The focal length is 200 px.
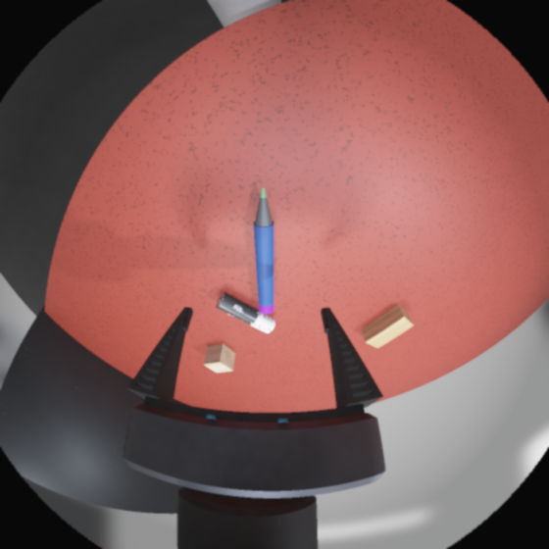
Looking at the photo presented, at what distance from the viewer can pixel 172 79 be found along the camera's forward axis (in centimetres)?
7.7

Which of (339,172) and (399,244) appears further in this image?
(399,244)

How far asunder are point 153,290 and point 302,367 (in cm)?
26.1

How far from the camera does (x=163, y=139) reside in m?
0.11

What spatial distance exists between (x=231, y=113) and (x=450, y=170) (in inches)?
7.07

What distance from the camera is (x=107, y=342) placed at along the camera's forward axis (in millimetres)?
314

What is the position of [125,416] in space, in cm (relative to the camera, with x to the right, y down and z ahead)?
(-44.0, 42.0, 37.4)

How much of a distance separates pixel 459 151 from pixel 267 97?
0.16 m

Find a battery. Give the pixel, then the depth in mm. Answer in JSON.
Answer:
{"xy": [245, 313], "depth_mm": 199}

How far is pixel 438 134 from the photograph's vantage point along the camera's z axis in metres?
0.09

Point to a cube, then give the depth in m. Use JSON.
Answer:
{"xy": [220, 358], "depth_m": 0.250}

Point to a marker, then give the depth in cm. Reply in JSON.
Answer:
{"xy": [265, 254], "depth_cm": 15.3}

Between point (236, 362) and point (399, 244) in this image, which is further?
point (236, 362)

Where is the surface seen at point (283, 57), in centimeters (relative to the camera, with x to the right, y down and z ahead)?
(0.6, -13.5, 7.2)

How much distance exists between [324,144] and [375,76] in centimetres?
6.8

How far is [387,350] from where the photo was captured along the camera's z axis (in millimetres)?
294

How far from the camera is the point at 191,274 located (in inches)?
7.33

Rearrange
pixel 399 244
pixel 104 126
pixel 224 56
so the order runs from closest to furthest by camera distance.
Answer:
pixel 224 56, pixel 399 244, pixel 104 126

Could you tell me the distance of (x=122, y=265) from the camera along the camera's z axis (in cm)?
17.9

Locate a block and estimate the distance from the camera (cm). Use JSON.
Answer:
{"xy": [387, 326], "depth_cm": 21.1}

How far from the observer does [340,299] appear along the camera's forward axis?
0.681 ft
